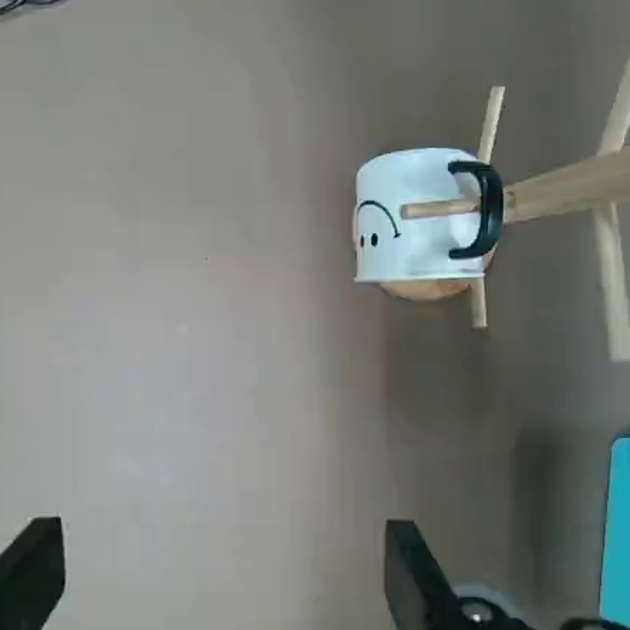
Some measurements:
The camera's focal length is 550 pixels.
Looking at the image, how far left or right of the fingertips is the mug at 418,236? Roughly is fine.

11 cm right

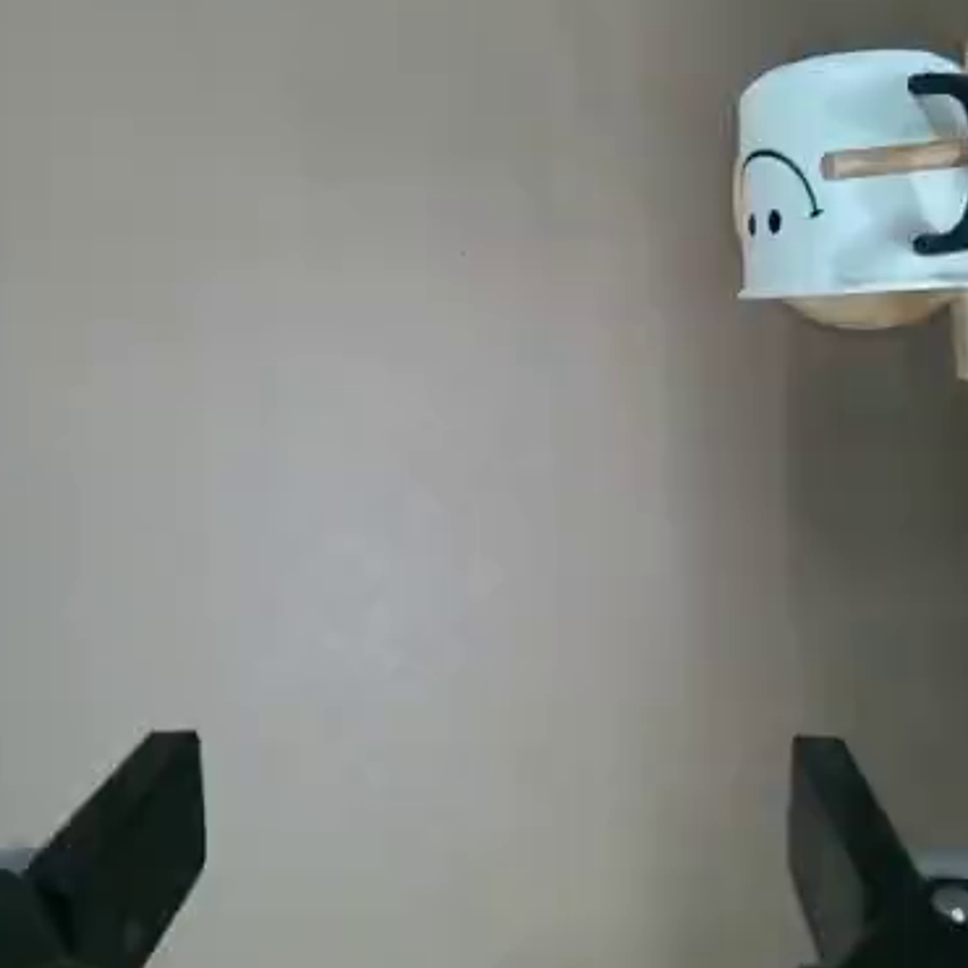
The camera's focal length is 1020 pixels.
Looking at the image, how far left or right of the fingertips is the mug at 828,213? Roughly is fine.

10 cm right

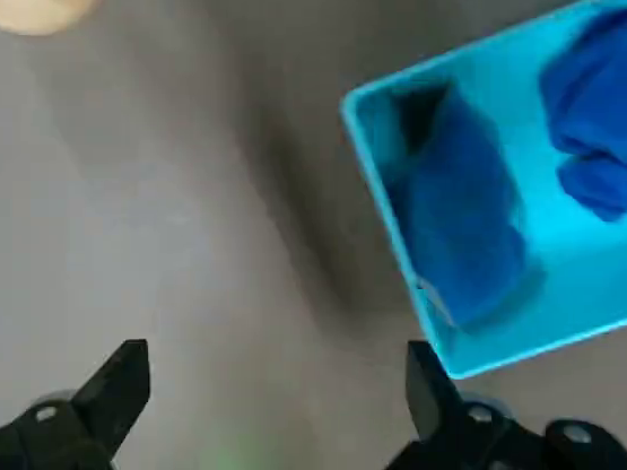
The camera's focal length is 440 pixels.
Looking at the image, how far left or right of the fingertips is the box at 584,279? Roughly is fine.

26 cm right

